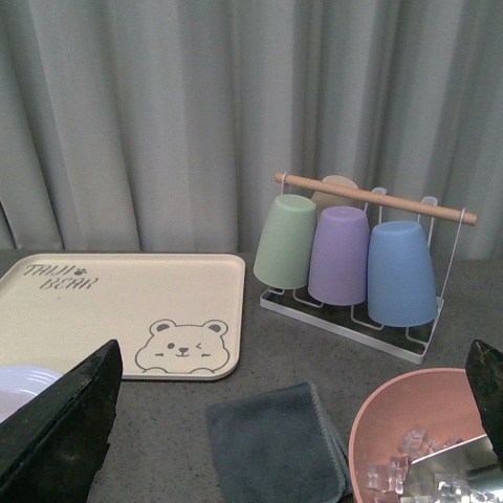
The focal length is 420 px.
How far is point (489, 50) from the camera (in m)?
0.59
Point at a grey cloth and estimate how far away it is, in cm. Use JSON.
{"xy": [278, 447], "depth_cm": 40.0}
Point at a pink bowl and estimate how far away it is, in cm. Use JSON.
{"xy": [432, 400], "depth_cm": 37.3}
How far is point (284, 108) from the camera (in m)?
0.62
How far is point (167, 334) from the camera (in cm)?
55.5
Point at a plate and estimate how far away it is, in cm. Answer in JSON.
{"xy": [1, 390], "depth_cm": 43.9}
